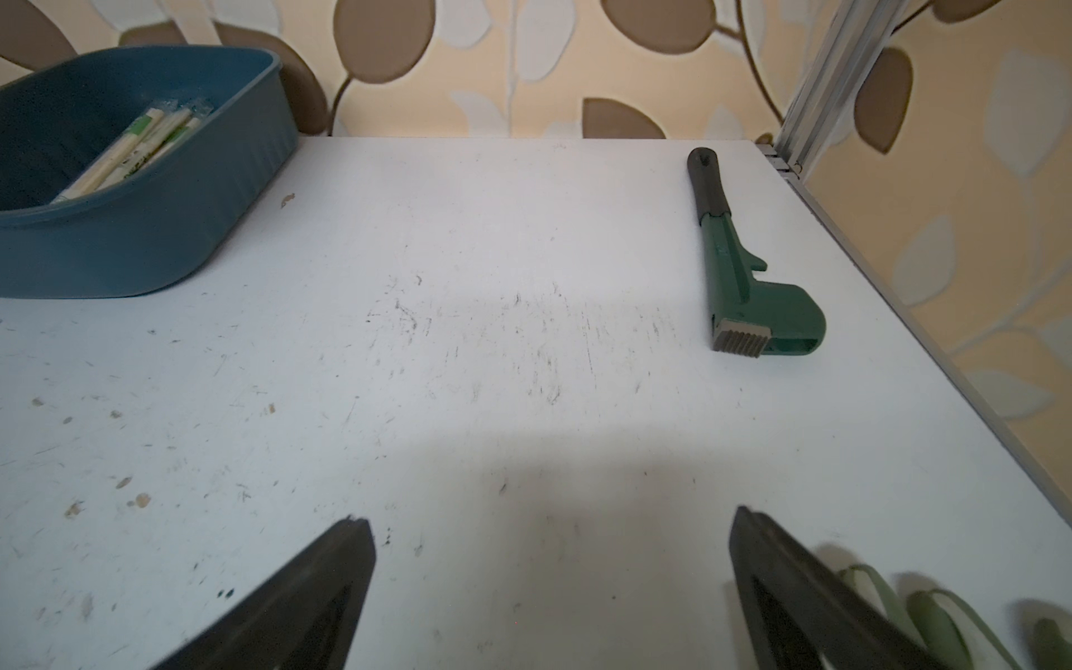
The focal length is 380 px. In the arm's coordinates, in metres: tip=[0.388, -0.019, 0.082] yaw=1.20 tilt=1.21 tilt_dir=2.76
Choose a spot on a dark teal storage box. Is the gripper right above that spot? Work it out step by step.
Dark teal storage box: at (113, 243)
Where the gripper would land: (539, 598)
Offset right in the picture ~ -0.238 m
Offset up in the picture ~ 0.143 m
Picture right, in the arm's axes = (cos(yaw), sin(yaw)) = (cos(1.20), sin(1.20)) = (0.362, 0.932)
Picture up, in the arm's axes = (-sin(yaw), cos(yaw)) = (-0.932, 0.362)
Move = offset right * picture right + offset up * picture up = -0.238 * (0.362, 0.932) + 0.143 * (-0.932, 0.362) = (-0.219, -0.170) m
New position = tip + move = (0.388, -0.019) + (-0.219, -0.170) = (0.169, -0.189) m
Distance to move = sqrt((-0.219)**2 + (-0.170)**2) = 0.277 m
Lined up (within 0.02 m)? 0.277 >= 0.02, so no
